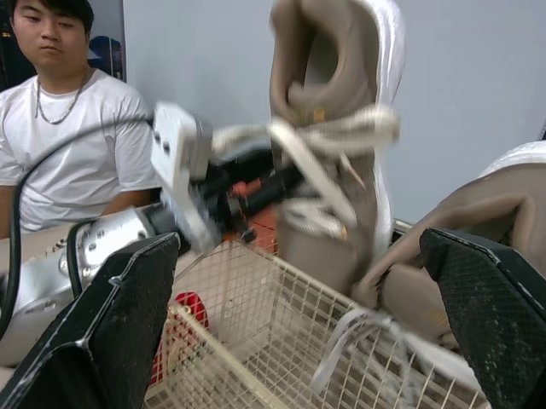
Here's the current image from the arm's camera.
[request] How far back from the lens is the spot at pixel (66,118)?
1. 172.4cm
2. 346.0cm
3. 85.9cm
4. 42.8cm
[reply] 3
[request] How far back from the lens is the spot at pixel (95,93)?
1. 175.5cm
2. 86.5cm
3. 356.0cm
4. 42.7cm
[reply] 2
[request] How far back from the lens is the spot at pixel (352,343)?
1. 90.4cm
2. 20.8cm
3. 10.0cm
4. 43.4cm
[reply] 2
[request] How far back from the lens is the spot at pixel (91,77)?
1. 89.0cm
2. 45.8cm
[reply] 1
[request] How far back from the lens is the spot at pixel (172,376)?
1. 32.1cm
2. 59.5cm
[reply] 1
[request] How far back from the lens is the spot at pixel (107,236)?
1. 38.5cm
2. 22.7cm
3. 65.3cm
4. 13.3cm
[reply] 2
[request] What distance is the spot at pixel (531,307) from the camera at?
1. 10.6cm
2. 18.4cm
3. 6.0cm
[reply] 3
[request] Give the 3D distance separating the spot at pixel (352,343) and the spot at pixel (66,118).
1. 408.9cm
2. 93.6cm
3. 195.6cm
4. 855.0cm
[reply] 2
